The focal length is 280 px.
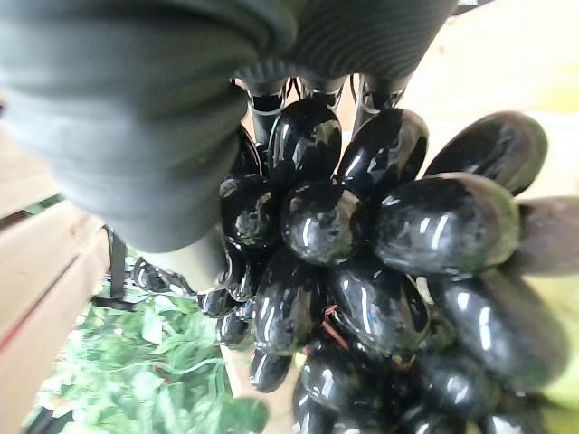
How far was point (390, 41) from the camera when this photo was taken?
6.8 centimetres

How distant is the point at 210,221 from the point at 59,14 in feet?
0.143

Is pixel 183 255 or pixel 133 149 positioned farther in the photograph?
pixel 183 255

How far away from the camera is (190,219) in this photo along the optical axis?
63 millimetres

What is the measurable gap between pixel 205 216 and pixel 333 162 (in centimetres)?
4.7

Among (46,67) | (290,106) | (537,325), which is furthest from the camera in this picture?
(290,106)

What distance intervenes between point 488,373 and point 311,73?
0.090 m

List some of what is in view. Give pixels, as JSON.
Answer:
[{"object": "glossy black grapes", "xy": [359, 242]}]

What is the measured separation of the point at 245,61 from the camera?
5.4 centimetres

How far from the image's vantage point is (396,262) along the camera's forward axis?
70 millimetres

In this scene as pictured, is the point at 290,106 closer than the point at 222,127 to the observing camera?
No

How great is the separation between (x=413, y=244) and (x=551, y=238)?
0.097 ft

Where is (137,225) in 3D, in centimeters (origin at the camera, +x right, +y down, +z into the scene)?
(-2.9, -0.1, 6.1)

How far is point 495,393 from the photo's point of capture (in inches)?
2.88

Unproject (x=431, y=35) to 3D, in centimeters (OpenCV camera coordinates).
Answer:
(3.8, -4.8, 7.1)

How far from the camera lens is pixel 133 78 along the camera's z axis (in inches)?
1.60

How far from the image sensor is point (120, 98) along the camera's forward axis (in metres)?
0.042

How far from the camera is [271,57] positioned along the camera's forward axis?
6.1 cm
